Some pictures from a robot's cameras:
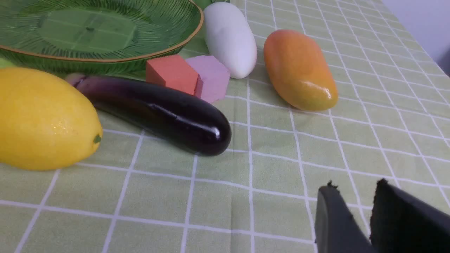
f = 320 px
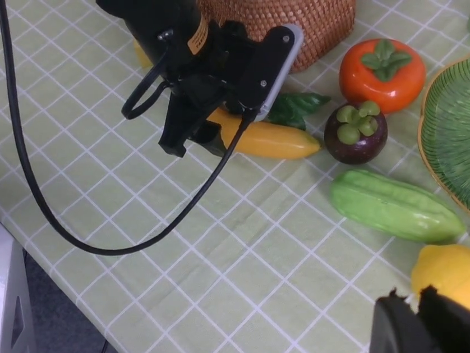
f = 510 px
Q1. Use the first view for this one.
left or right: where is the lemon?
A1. left

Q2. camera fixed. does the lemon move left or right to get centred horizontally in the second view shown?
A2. left

